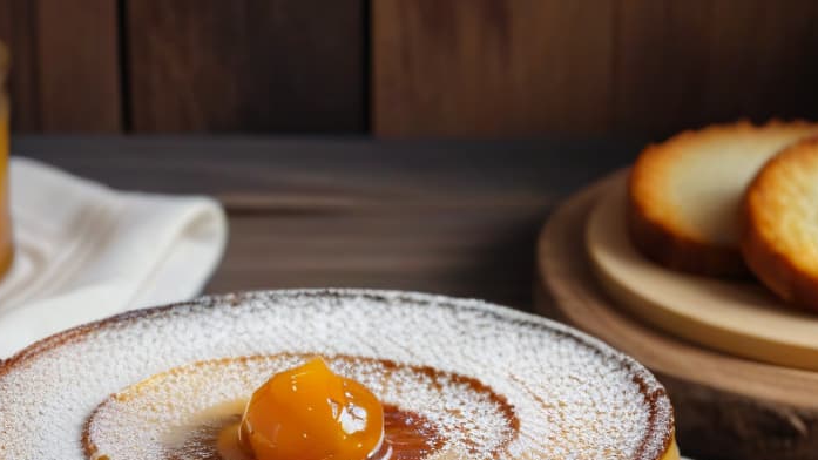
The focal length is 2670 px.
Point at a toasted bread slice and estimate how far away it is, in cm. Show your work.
Location: (703, 194)
Endpoints: (646, 254), (770, 121)
Size in the image = sqrt((770 - 646)^2 + (254 - 121)^2) = 182 px
True size: about 5.8 cm
Distance from the camera = focal length * true size / size in the image = 2670 * 5.8 / 182 = 85.1 cm
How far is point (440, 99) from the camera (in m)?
1.055
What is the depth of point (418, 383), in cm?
64.0
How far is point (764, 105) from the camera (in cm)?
104.6
